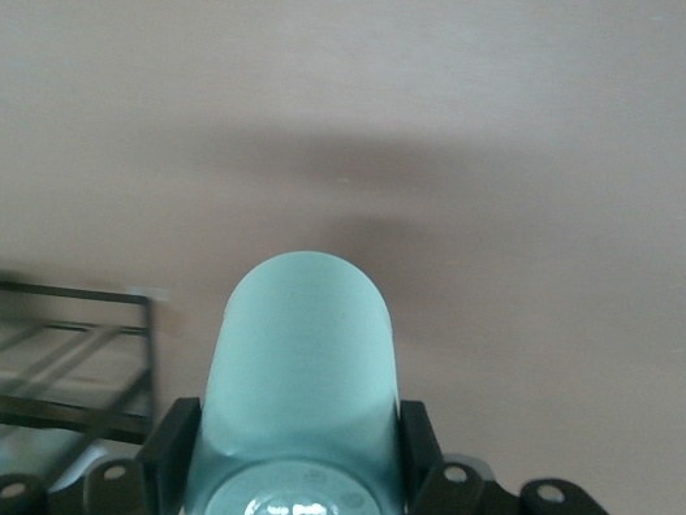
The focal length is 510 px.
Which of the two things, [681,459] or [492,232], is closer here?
[492,232]

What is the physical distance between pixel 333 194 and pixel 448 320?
128 mm

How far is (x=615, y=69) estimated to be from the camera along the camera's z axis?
0.319m

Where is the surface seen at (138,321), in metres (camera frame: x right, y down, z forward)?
(-0.163, 0.051, 0.401)

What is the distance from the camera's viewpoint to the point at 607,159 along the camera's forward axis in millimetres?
336

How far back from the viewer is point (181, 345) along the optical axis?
1.338ft

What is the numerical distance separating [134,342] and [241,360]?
30.1 centimetres

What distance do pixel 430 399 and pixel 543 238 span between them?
15.2 centimetres

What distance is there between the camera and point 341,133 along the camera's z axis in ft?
1.137

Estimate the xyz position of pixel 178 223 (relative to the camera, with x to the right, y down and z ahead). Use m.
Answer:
(-0.124, -0.026, 0.377)

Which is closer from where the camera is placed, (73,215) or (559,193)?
(559,193)

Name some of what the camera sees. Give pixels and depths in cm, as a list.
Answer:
- mint green cup (297, 376): 13.6 cm

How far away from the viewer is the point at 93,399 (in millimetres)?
428

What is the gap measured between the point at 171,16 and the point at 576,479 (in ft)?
1.526

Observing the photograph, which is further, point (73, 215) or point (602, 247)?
point (73, 215)

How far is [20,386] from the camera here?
1.420ft

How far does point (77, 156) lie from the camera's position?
0.369 m

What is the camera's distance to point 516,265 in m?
0.363
